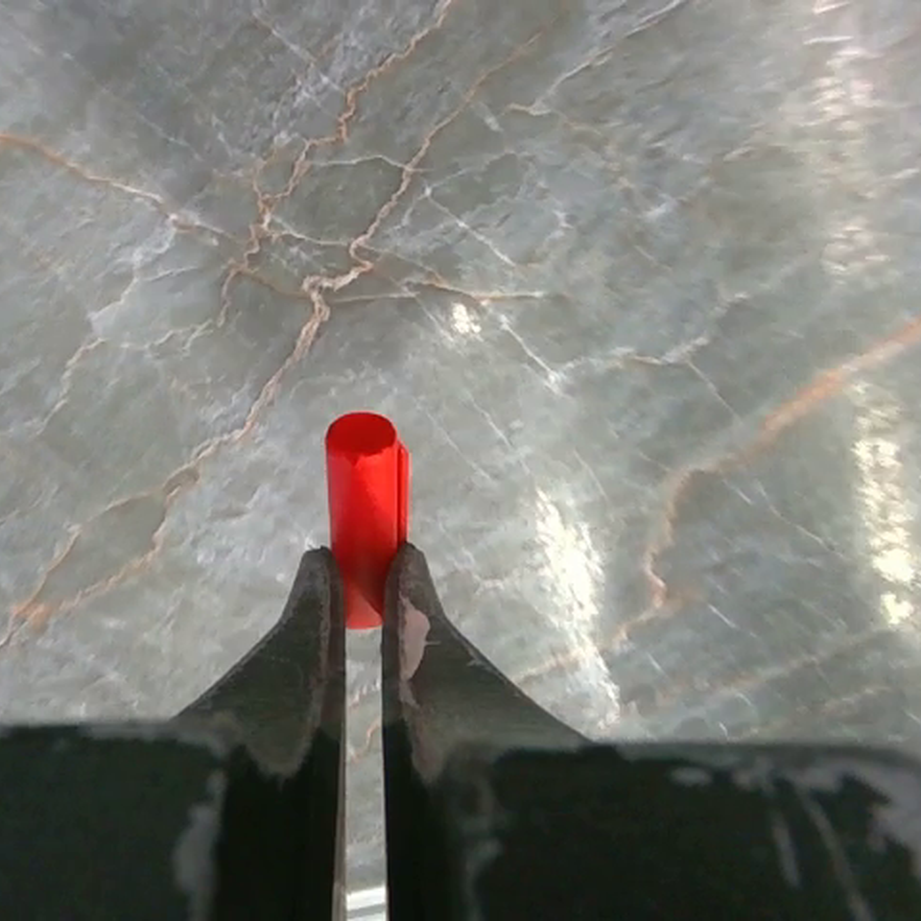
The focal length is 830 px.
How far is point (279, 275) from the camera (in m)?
0.164
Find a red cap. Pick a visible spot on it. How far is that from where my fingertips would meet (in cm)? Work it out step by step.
Where the fingertips would meet: pixel (368, 567), depth ~ 14.9 cm
Red cap: pixel (369, 465), depth ~ 12.3 cm
Forward = object depth - fingertip depth = 12.3 - 14.9 = -2.6 cm
Right of the fingertips ~ 0.0 cm
Down from the fingertips ~ -1.8 cm
Total distance = sqrt(forward**2 + right**2 + down**2) = sqrt((-2.6)**2 + 0.0**2 + (-1.8)**2) = 3.2 cm
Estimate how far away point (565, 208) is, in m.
0.155
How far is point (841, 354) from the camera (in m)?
0.172
